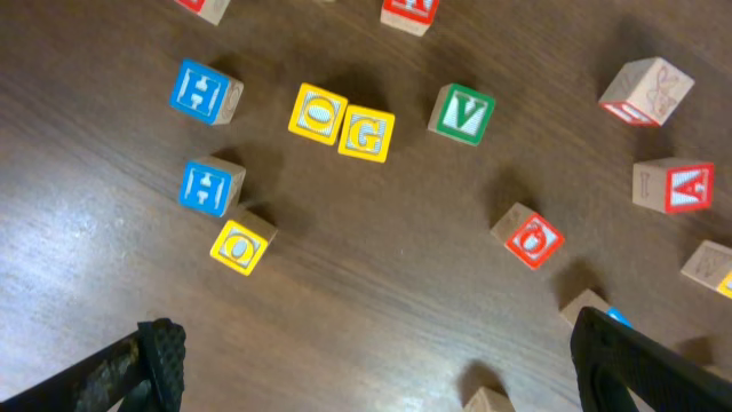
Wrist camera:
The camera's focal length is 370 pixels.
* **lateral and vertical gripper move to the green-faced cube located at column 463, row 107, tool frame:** 6.1 cm right and 2.6 cm up
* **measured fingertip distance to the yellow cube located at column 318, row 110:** 16.8 cm
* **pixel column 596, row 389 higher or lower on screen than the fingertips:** lower
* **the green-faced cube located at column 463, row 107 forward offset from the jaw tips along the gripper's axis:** 16.6 cm
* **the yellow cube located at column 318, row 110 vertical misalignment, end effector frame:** 2.4 cm up
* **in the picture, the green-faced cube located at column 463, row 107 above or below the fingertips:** above
